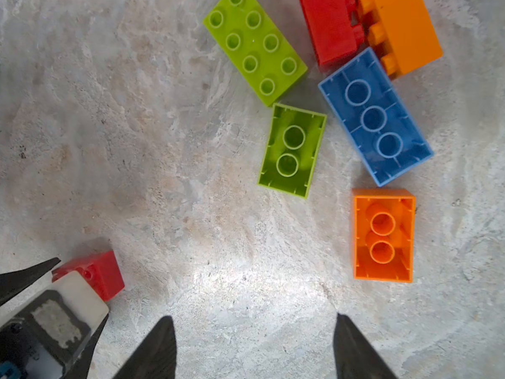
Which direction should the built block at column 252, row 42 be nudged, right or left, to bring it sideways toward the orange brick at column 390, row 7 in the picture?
right
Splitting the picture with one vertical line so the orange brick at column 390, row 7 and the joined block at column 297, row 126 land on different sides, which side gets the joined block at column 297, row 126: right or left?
left
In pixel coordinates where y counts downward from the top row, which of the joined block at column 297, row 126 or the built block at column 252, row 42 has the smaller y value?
the built block
